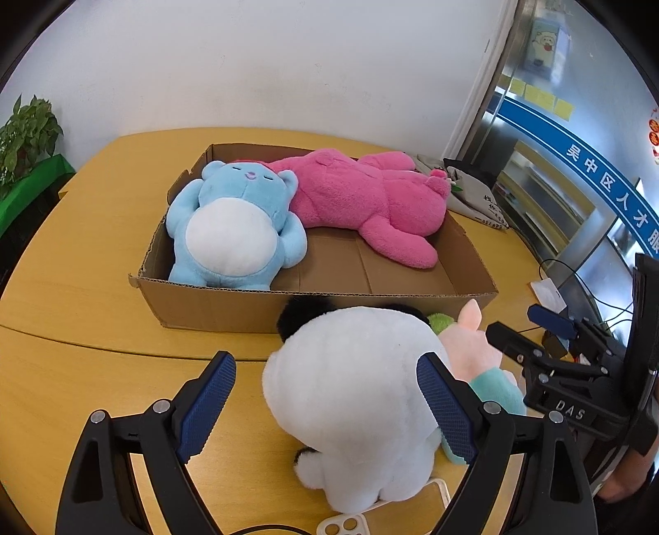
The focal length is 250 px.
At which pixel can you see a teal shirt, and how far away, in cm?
[500,389], 19.8 cm

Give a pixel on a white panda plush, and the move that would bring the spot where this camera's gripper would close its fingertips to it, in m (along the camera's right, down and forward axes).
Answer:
(354,395), offset (0.019, 0.041, 0.028)

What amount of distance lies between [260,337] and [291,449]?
135mm

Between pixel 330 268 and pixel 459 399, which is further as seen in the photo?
pixel 330 268

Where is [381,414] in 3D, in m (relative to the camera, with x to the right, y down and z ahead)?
(0.037, 0.088, 0.151)

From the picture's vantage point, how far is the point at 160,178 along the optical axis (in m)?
0.46

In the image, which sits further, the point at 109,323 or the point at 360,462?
the point at 109,323

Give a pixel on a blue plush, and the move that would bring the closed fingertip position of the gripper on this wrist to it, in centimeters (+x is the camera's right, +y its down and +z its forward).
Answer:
[231,231], offset (-9.6, -8.6, 11.3)

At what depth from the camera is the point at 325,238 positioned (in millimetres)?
429

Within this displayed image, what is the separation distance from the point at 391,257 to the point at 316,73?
2.207 ft

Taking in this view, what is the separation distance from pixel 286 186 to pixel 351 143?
2.121 feet

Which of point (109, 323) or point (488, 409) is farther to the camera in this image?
point (109, 323)

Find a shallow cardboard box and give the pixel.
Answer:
(214, 305)

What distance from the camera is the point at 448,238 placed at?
43.3cm

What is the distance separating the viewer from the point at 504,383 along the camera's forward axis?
0.662 feet

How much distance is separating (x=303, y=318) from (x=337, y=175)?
0.812 ft

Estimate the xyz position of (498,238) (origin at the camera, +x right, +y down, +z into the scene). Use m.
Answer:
(0.537, -0.134, 0.655)

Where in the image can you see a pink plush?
(363, 198)

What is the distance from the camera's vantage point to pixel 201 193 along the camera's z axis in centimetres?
26.3

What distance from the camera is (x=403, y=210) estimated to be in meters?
0.41

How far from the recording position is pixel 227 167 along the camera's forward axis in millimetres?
273

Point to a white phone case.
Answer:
[363,523]

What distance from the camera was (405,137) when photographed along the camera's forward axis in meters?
0.84
